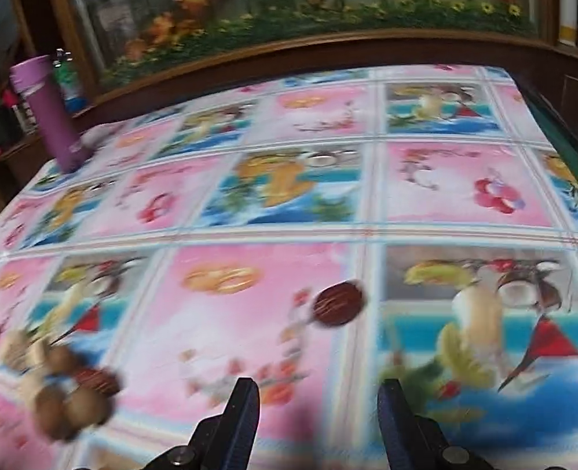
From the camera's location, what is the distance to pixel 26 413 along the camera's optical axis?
16.9 cm

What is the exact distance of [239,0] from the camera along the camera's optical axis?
3.585 ft

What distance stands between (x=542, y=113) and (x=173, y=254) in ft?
1.404

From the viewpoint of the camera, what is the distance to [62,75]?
46.87 inches

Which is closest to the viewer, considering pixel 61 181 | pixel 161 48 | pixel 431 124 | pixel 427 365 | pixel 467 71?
pixel 427 365

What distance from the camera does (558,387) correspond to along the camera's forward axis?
11.8 cm

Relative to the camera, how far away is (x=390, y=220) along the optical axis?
9.15 inches

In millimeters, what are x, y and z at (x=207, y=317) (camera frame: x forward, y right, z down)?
(199, -48, 46)

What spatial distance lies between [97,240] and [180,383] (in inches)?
7.82

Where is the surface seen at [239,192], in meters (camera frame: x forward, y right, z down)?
(0.301, -0.042, -0.036)

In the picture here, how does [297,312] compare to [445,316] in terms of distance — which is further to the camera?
[297,312]

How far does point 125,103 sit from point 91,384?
1.416 meters

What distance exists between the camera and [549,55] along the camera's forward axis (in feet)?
2.807

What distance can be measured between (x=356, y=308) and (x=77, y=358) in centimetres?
17.2

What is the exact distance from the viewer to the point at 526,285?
0.167 m

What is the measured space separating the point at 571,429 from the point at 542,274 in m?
0.095

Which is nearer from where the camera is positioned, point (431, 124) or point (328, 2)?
point (431, 124)

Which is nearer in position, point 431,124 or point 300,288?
point 300,288

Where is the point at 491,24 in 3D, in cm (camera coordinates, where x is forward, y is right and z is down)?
(92.3, 65.6, -76.2)

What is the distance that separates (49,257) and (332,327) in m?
0.306

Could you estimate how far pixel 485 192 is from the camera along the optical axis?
0.238 metres

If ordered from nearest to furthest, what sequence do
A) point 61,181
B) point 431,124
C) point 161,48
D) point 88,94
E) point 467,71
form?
point 431,124
point 467,71
point 61,181
point 161,48
point 88,94

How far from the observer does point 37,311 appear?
9.80 inches
